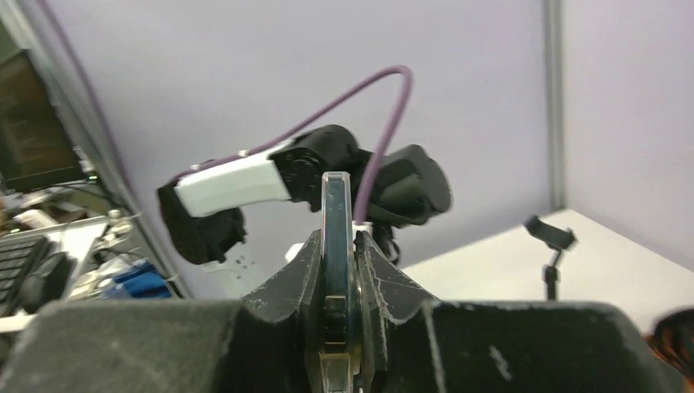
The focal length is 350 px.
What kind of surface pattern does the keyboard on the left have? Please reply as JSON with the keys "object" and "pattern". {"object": "keyboard", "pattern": "rows of keys"}
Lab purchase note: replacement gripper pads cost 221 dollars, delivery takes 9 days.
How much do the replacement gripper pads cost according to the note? The replacement gripper pads cost 221 dollars.
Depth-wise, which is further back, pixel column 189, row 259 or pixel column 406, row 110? pixel column 406, row 110
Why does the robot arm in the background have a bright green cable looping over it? The cable is purple, not green.
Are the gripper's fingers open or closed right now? The gripper looks closed, with its fingers together.
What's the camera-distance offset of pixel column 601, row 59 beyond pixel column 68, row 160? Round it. about 12cm
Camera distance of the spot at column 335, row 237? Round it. about 12cm
